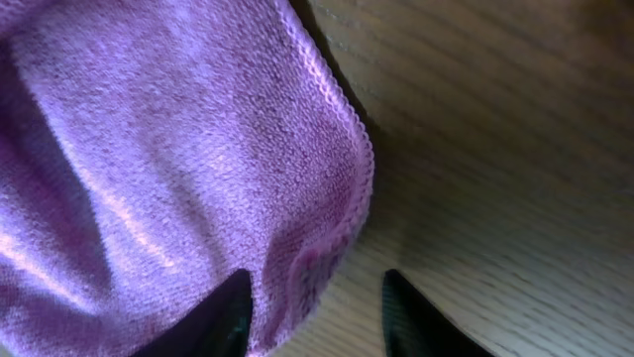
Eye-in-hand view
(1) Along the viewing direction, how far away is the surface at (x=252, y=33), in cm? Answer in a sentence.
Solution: Measured from the camera, the surface at (x=252, y=33) is 8.1cm away.
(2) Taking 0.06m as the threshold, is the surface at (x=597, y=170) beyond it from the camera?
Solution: yes
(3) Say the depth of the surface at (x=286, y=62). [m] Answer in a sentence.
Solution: The surface at (x=286, y=62) lies at roughly 0.082m from the camera.
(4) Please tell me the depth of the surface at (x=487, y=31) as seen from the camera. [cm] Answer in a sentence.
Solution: The surface at (x=487, y=31) has a depth from the camera of 7.7cm.
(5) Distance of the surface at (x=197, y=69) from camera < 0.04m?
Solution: no
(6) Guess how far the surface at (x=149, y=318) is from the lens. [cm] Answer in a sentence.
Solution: From where the picture was taken, the surface at (x=149, y=318) is about 12.0cm away.
